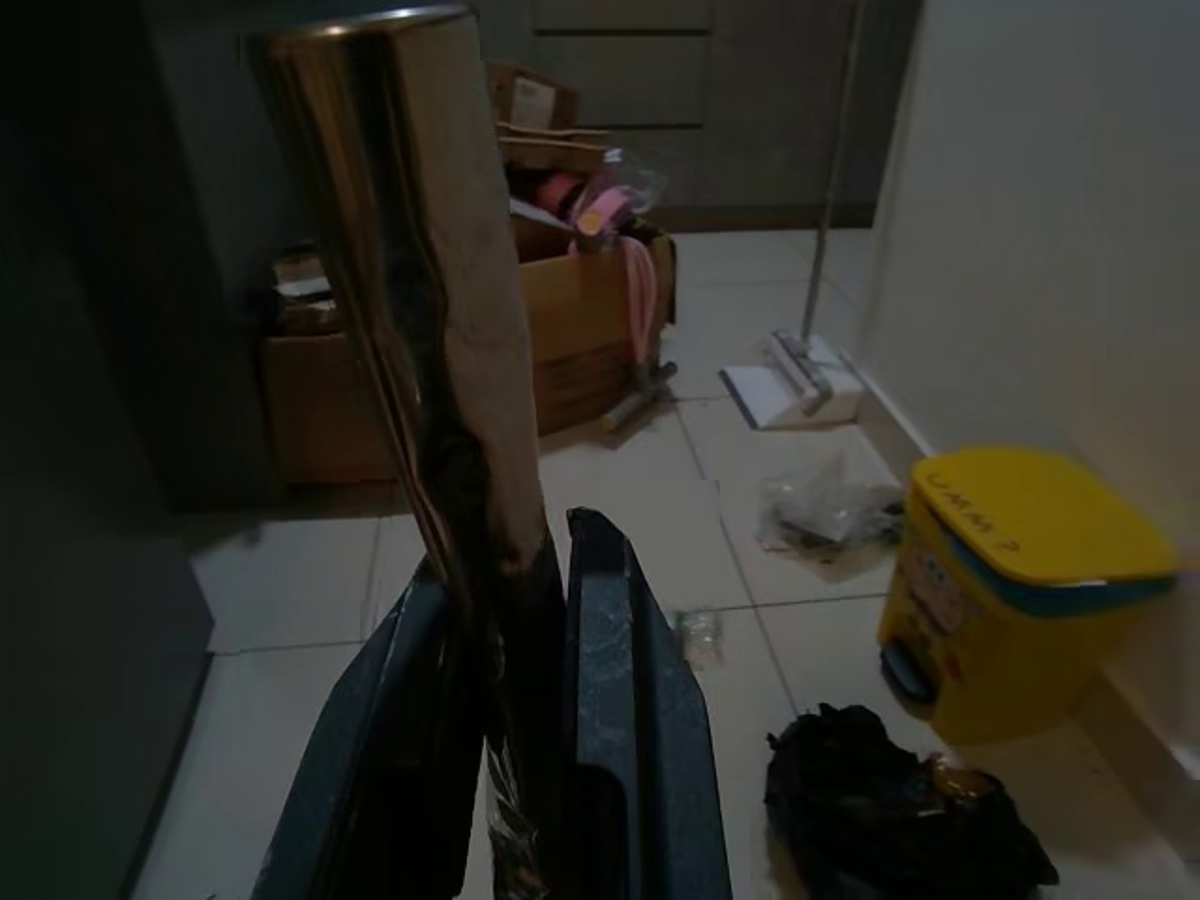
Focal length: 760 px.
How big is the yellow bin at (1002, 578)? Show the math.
Actual span ≈ 33.7 cm
Edge pixels: (902, 702), (1088, 473)
Apparent span = √((1088 - 902)² + (702 - 473)²) = 295 px
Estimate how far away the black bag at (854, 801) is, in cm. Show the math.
Actual span ≈ 24.0 cm
Edge pixels: (765, 801), (1013, 801)
Apparent span = 1013 - 765 = 248 px
Depth = focal length · actual span / apparent span = 760 · 24.0 / 248 = 73.5 cm
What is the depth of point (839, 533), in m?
1.061
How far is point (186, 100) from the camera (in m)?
0.882
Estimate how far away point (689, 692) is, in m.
0.071
